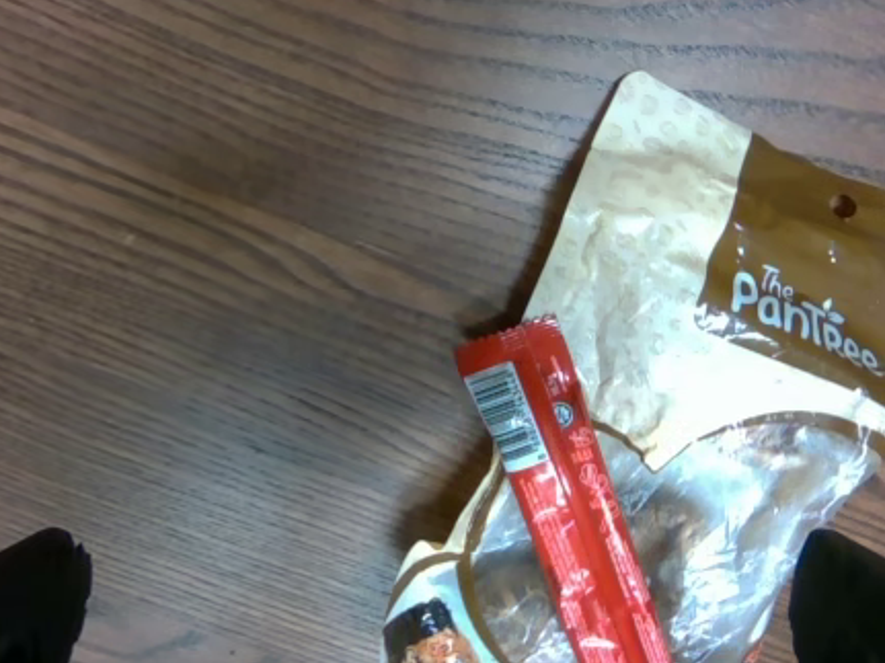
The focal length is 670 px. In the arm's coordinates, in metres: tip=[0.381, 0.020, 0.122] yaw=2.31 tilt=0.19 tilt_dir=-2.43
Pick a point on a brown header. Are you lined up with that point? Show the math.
Brown header: pixel (820, 261)
Where the gripper would land: (423, 334)
Gap right in the picture ≈ 0.115 m
Gap up in the picture ≈ 0.029 m
Picture right, in the arm's axes = (cos(yaw), sin(yaw)) = (cos(2.31), sin(2.31)) = (-0.674, 0.739)
Picture up, in the arm's axes = (-sin(yaw), cos(yaw)) = (-0.739, -0.674)
Move = gap right × picture right + gap up × picture up = 0.115 × (-0.674, 0.739) + 0.029 × (-0.739, -0.674) = (-0.099, 0.065) m
Goal = tip + move = (0.381, 0.020) + (-0.099, 0.065) = (0.282, 0.085) m
Distance to move = √((-0.099)² + 0.065²) = 0.118 m
Lined up (within 0.02 m)? 0.118 ≥ 0.02, so no
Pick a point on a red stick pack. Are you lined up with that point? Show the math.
Red stick pack: pixel (518, 370)
Where the gripper would land: (423, 334)
Gap right in the picture ≈ 0.029 m
Gap up in the picture ≈ -0.006 m
Picture right, in the arm's axes = (cos(yaw), sin(yaw)) = (cos(2.31), sin(2.31)) = (-0.674, 0.739)
Picture up, in the arm's axes = (-sin(yaw), cos(yaw)) = (-0.739, -0.674)
Move = gap right × picture right + gap up × picture up = 0.029 × (-0.674, 0.739) + (-0.006) × (-0.739, -0.674) = (-0.015, 0.025) m
Goal = tip + move = (0.381, 0.020) + (-0.015, 0.025) = (0.366, 0.045) m
Distance to move = √((-0.015)² + 0.025²) = 0.029 m
Lined up (within 0.02 m)? 0.029 ≥ 0.02, so no
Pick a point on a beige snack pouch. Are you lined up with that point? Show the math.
Beige snack pouch: pixel (791, 319)
Where the gripper would land: (423, 334)
Gap right in the picture ≈ 0.106 m
Gap up in the picture ≈ 0.012 m
Picture right, in the arm's axes = (cos(yaw), sin(yaw)) = (cos(2.31), sin(2.31)) = (-0.674, 0.739)
Picture up, in the arm's axes = (-sin(yaw), cos(yaw)) = (-0.739, -0.674)
Move = gap right × picture right + gap up × picture up = 0.106 × (-0.674, 0.739) + 0.012 × (-0.739, -0.674) = (-0.080, 0.070) m
Goal = tip + move = (0.381, 0.020) + (-0.080, 0.070) = (0.301, 0.090) m
Distance to move = √((-0.080)² + 0.070²) = 0.106 m
Lined up (within 0.02 m)? 0.106 ≥ 0.02, so no
